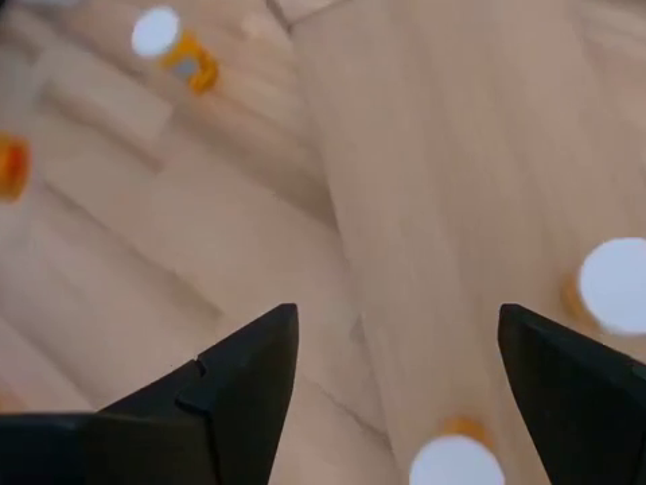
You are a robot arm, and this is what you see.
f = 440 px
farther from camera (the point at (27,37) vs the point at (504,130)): point at (27,37)
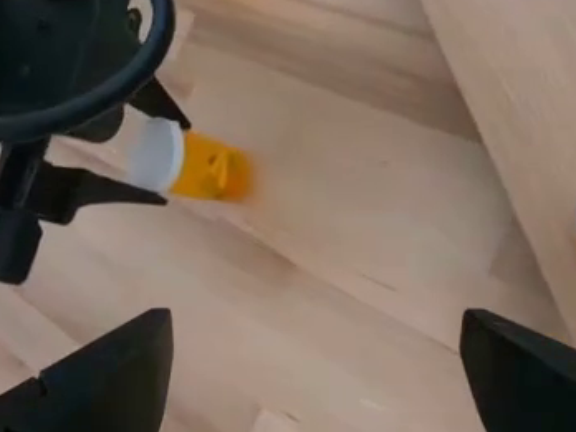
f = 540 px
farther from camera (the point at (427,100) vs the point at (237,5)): point at (237,5)
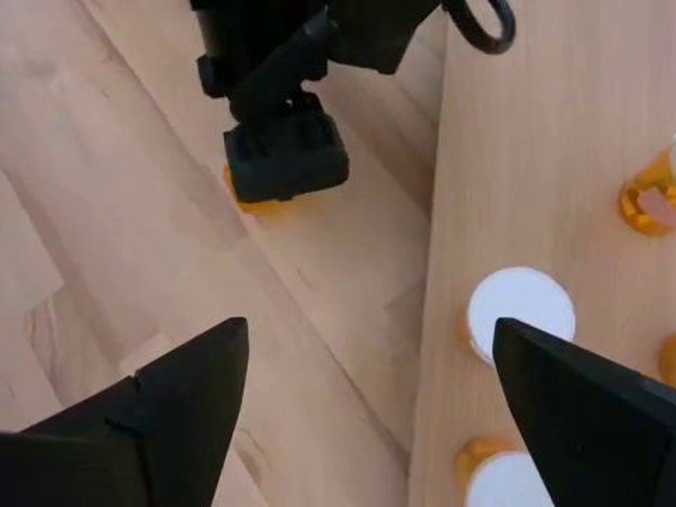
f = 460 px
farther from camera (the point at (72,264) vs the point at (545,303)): point at (72,264)
